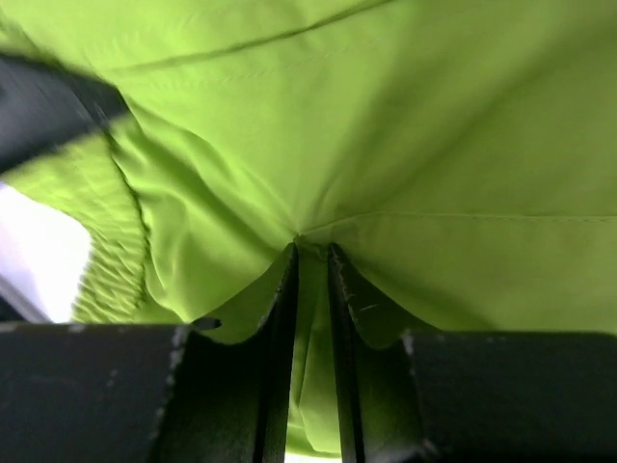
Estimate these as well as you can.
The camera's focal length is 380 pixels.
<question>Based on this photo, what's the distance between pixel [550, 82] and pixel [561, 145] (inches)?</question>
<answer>About 0.6 inches</answer>
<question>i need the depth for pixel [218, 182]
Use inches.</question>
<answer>About 5.8 inches</answer>
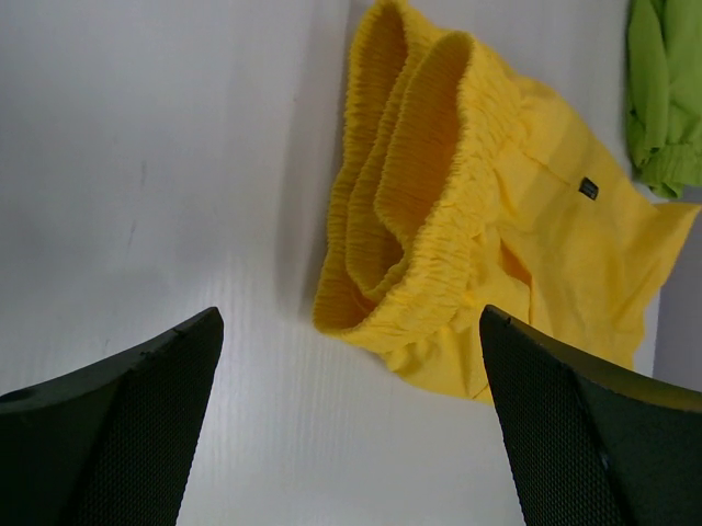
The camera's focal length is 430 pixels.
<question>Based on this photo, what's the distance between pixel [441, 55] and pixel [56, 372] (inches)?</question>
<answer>About 8.3 inches</answer>
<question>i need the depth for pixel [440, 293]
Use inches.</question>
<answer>About 7.8 inches</answer>
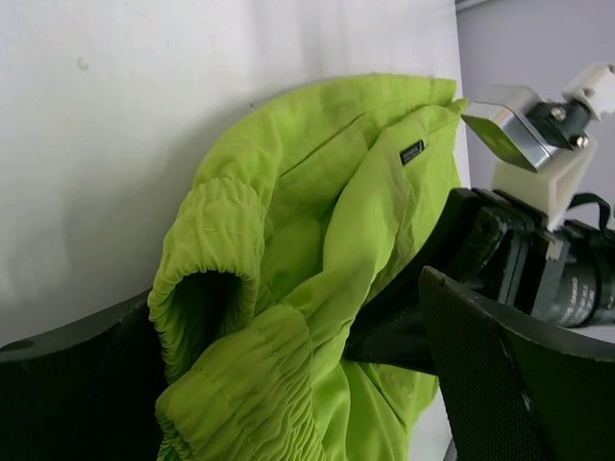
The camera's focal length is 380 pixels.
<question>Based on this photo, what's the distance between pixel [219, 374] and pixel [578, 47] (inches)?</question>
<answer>About 32.2 inches</answer>
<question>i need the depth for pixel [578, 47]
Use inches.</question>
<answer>About 26.0 inches</answer>
